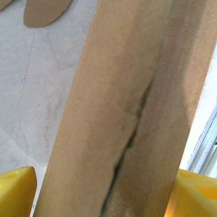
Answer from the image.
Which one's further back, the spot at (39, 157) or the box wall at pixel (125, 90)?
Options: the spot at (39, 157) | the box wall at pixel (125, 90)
the spot at (39, 157)
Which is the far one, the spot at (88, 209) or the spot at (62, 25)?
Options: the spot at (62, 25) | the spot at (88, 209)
the spot at (62, 25)
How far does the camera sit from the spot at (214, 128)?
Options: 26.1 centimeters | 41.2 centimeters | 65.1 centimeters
26.1 centimeters
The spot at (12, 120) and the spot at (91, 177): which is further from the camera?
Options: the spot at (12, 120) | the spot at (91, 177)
the spot at (12, 120)
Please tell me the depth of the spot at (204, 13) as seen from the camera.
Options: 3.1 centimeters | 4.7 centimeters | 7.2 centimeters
7.2 centimeters
